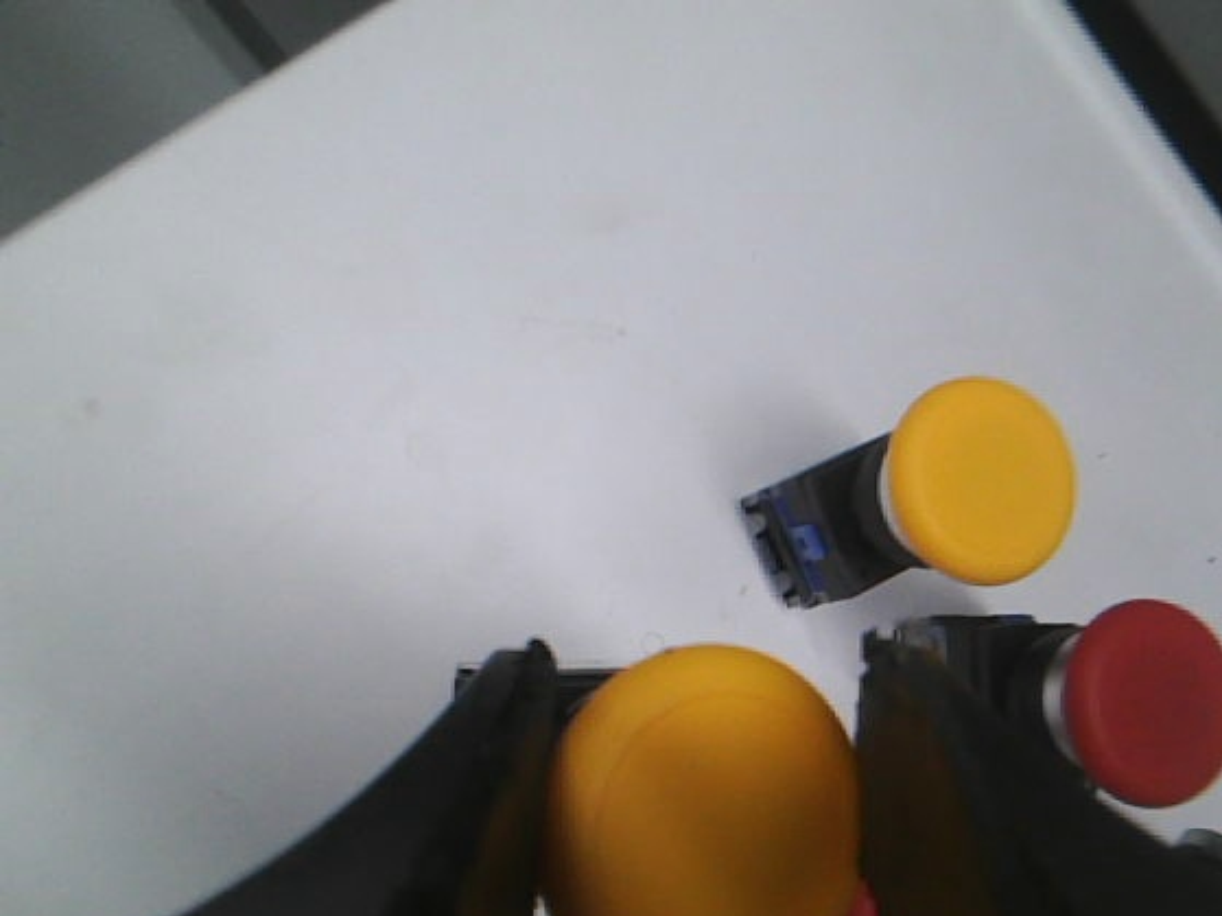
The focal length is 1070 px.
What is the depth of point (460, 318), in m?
0.25
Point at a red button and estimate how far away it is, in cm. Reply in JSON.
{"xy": [1148, 687], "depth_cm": 20.0}
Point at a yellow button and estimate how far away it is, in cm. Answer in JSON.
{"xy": [702, 836], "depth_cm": 11.0}
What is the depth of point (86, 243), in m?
0.22
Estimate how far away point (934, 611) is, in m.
0.27
